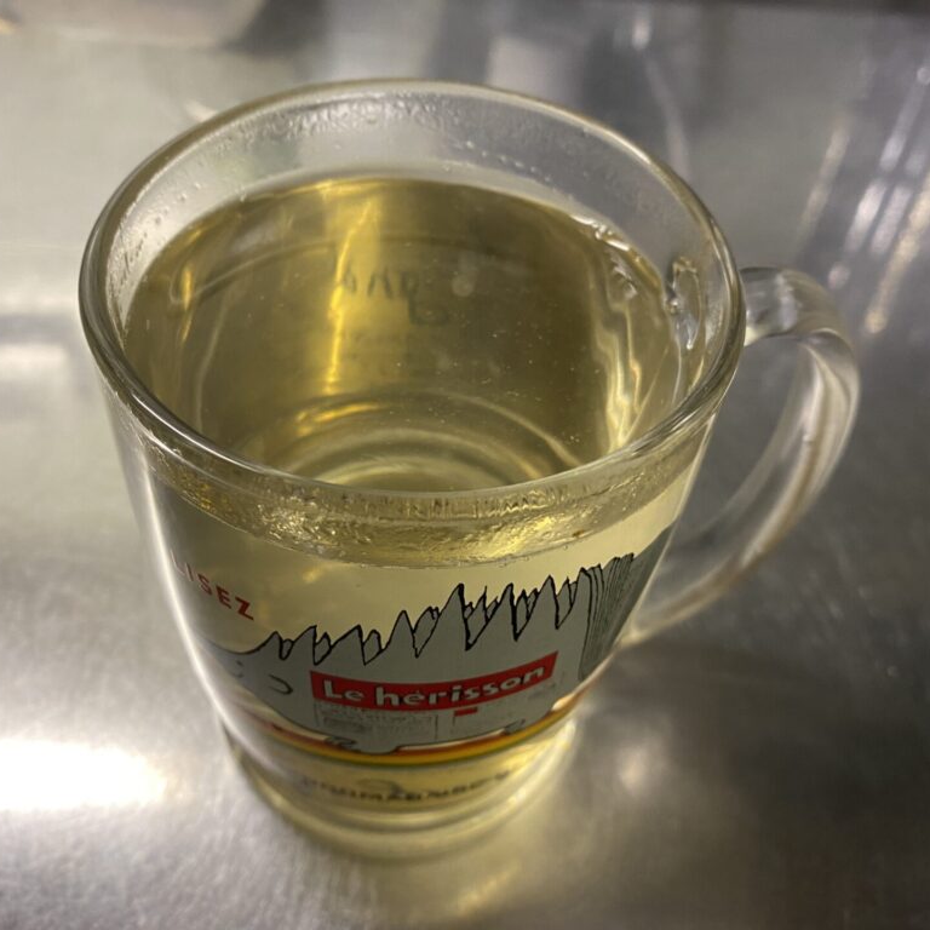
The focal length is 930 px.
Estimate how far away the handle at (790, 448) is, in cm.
14.8
